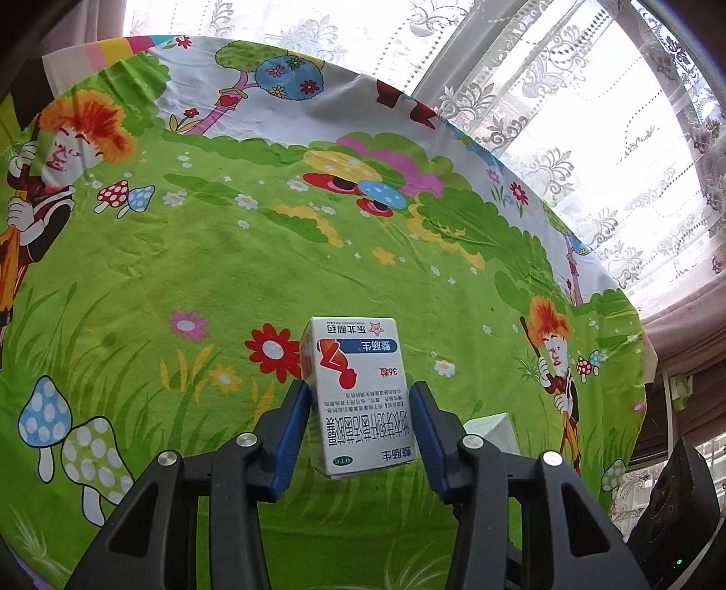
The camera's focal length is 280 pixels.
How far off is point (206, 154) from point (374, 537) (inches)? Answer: 13.4 inches
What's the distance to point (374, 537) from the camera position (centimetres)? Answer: 13.4 centimetres
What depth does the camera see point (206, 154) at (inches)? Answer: 8.2 inches
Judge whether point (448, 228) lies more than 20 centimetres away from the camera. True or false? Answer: true
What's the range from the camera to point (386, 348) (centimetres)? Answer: 12.3 centimetres
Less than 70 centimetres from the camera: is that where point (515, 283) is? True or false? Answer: true
